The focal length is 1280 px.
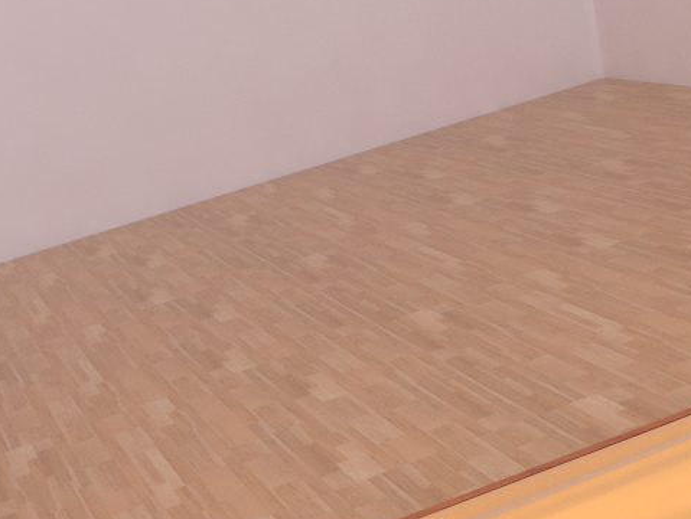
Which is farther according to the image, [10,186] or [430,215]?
[10,186]

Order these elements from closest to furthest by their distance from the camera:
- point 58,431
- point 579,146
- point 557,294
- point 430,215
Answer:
point 58,431 < point 557,294 < point 430,215 < point 579,146

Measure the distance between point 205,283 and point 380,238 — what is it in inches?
23.6

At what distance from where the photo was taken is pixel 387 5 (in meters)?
5.54

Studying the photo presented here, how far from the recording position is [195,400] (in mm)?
3233

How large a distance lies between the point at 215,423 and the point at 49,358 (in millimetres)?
934

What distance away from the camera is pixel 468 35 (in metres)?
5.72

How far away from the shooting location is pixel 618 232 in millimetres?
3829

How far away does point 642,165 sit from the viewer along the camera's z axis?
4476mm

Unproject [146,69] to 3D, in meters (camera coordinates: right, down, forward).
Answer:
(-0.81, -0.77, 5.17)

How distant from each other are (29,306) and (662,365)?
2338mm

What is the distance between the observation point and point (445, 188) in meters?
4.73

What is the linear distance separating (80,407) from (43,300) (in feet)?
3.77

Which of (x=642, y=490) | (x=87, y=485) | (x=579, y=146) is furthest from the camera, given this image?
(x=579, y=146)

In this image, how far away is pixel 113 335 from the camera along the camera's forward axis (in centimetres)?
388

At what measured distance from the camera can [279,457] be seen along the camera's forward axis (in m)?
2.81

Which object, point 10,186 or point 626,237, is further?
point 10,186

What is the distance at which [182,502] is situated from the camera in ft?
8.82

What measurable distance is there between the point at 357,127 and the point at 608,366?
283cm

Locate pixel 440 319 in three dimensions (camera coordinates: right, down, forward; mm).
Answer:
(250, 160, 3436)

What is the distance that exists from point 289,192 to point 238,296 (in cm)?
126

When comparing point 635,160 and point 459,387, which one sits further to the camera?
point 635,160

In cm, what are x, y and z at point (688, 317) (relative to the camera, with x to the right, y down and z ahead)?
(81, 14, 311)
